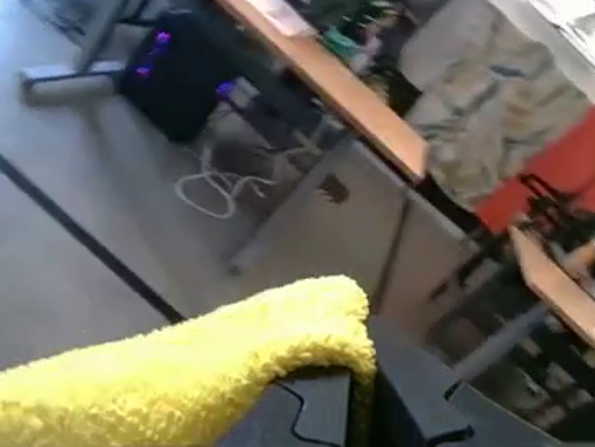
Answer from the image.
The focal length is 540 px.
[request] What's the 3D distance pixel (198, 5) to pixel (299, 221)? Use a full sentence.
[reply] As the crow flies, pixel (198, 5) to pixel (299, 221) is 1.27 m.
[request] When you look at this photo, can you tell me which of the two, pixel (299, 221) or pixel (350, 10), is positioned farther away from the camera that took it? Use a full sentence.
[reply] Between pixel (350, 10) and pixel (299, 221), the one that lies farther from the camera is pixel (299, 221).
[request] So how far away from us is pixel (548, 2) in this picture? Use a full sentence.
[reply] The distance between the lens and pixel (548, 2) is 3.50 m.
